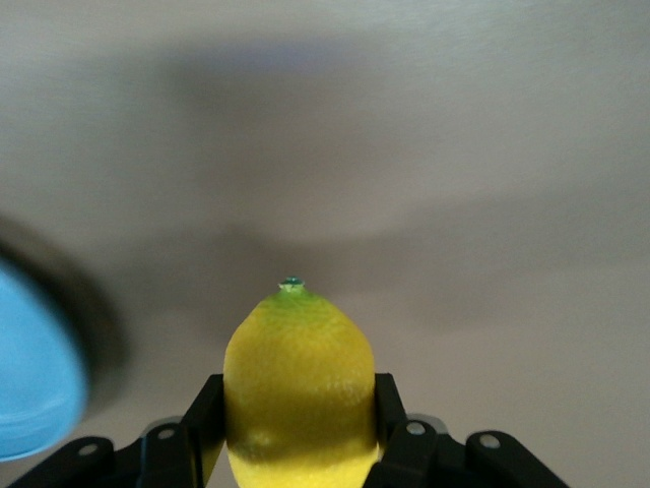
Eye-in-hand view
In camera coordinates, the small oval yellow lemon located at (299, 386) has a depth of 13.7 cm.
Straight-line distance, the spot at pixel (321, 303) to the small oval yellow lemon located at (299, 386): 4.1 cm.
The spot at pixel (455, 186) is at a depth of 22.1 cm.
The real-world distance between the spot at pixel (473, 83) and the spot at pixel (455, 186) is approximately 5.4 cm.
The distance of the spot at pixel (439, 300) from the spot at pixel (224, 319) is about 14.4 cm.
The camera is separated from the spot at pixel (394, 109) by 20.3 cm.
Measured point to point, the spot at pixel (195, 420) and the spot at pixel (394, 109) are 16.7 cm apart.
